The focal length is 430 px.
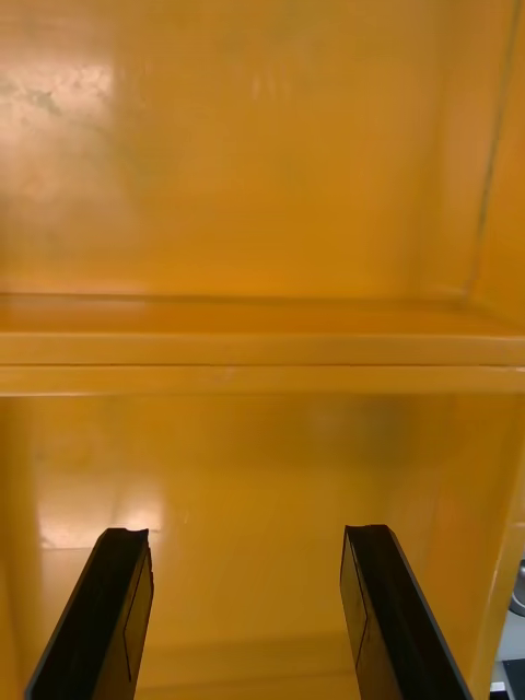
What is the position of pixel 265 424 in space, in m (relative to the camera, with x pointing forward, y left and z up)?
(0.279, -0.009, -0.055)

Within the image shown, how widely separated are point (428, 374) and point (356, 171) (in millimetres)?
121

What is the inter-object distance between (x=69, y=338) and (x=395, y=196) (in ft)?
0.635

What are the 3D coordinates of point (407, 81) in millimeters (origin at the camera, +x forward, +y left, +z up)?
(234, -85, 142)

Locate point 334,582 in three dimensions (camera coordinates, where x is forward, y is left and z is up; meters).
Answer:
(0.320, -0.062, -0.182)

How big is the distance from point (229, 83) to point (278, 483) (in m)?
0.245

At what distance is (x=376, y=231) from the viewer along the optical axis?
0.254 m

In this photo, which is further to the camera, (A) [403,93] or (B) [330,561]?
(B) [330,561]

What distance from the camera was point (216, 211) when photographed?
0.794 ft

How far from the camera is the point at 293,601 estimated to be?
321 millimetres

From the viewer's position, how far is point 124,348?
0.192 meters

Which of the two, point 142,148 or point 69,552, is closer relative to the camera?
point 142,148

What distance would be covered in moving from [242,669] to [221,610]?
0.062m

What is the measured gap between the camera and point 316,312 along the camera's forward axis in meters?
0.242

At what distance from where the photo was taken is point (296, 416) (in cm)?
28.0

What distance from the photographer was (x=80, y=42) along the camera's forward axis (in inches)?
8.40

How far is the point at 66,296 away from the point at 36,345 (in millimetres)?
66

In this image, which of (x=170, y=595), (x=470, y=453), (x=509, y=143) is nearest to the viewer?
(x=509, y=143)

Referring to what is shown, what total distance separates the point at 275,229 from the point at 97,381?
129mm

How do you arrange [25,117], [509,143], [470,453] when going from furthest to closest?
[470,453], [509,143], [25,117]

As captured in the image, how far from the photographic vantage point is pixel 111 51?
0.708ft

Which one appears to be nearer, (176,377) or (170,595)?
(176,377)

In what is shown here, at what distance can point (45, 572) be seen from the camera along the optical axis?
0.294m
